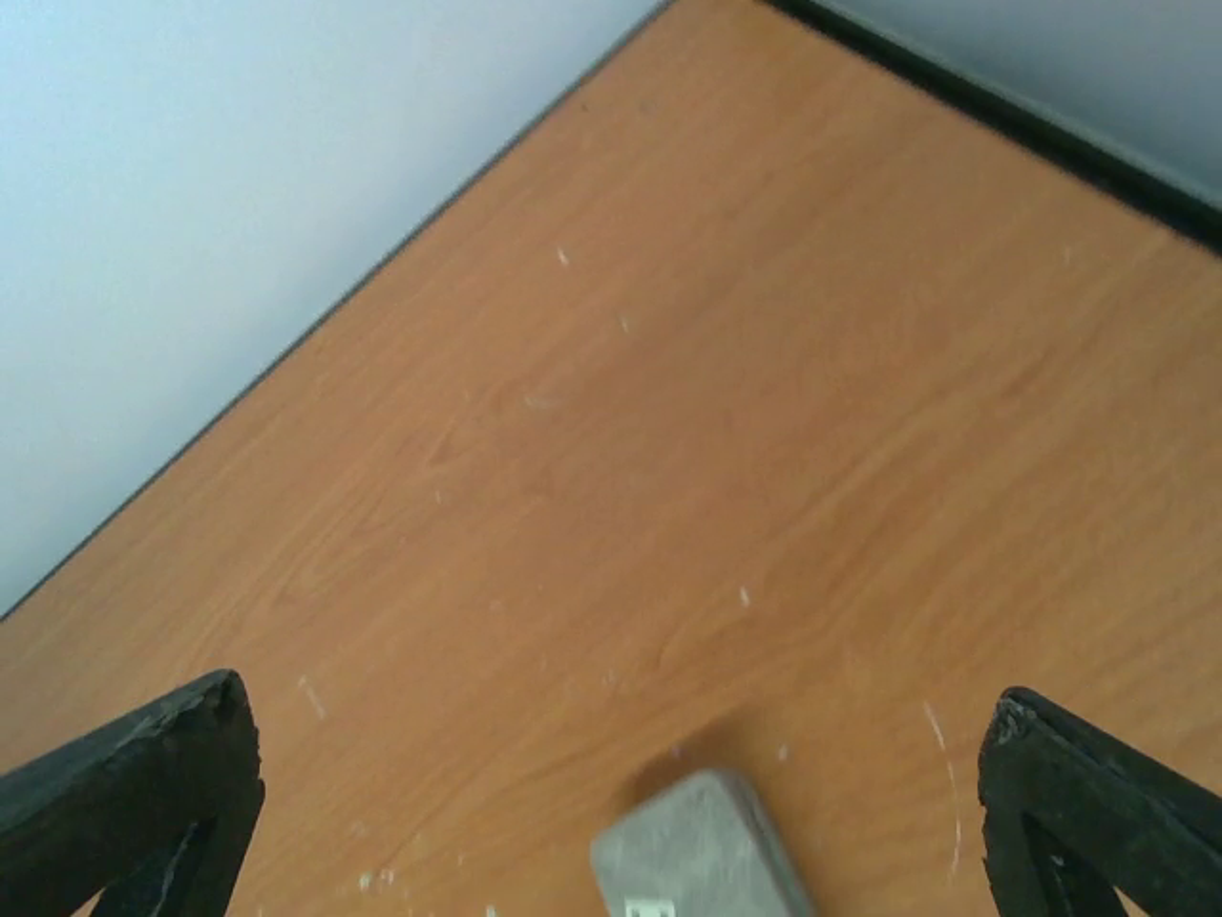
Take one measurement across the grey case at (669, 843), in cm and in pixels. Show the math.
Physical span ≈ 7.2 cm
Opposite edges: (594, 843), (779, 843)
Apparent span = 779 - 594 = 185 px
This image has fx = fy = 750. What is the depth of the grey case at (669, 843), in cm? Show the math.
Distance = focal length · physical span / apparent span = 750 · 7.2 / 185 = 29.2 cm
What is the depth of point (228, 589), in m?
0.507
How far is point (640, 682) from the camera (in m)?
0.347
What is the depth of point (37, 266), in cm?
49.0
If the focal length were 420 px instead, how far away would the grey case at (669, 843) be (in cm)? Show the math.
Distance = focal length · physical span / apparent span = 420 · 7.2 / 185 = 16.3 cm
